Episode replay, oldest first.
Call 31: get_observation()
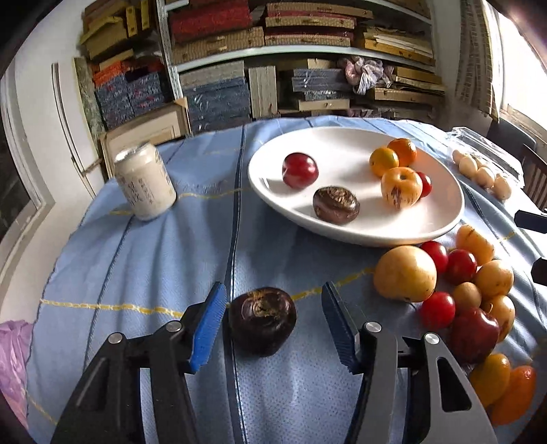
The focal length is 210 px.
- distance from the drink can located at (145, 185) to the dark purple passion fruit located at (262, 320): 198 millimetres.
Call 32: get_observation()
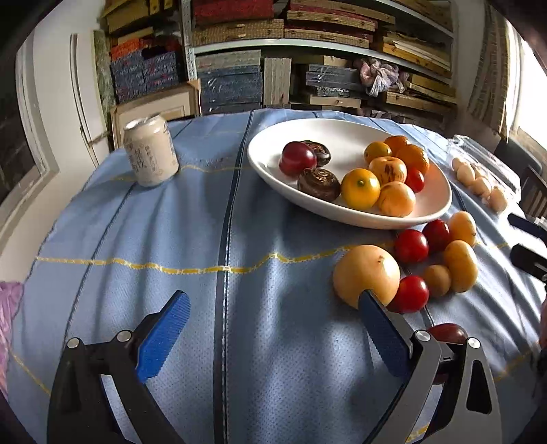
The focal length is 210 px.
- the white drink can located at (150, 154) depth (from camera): 211 millimetres.
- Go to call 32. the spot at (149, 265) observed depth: 159 millimetres.
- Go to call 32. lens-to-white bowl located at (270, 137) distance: 267 millimetres.
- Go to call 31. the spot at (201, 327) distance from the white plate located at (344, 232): 107 millimetres.
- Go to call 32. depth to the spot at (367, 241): 170 millimetres.
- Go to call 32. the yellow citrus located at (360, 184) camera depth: 164 millimetres.
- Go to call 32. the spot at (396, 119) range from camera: 1104 millimetres.
